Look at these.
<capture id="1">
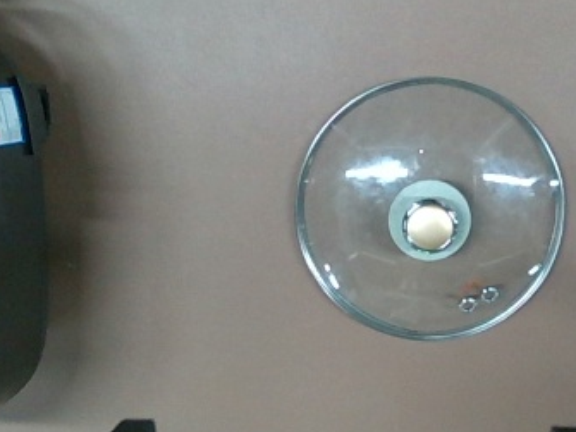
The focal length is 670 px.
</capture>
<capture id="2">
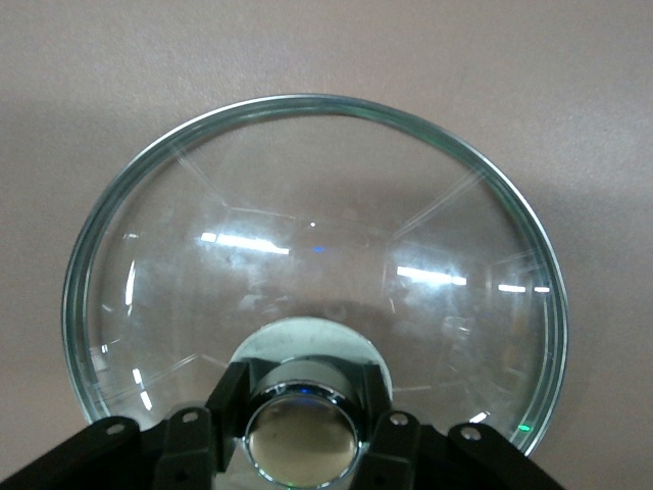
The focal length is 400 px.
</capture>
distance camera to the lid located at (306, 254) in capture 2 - 19 cm
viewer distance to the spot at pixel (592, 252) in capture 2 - 18 cm
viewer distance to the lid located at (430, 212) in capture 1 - 54 cm
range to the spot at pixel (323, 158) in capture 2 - 18 cm
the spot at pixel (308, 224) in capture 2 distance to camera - 18 cm
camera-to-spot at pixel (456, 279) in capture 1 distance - 59 cm
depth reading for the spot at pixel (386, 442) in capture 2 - 10 cm
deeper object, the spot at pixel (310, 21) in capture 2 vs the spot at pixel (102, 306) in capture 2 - The spot at pixel (102, 306) in capture 2
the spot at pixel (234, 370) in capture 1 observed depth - 66 cm
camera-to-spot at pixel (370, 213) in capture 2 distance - 18 cm
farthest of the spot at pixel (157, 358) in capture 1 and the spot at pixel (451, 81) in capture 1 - The spot at pixel (157, 358) in capture 1
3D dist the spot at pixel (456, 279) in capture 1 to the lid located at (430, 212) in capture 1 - 9 cm
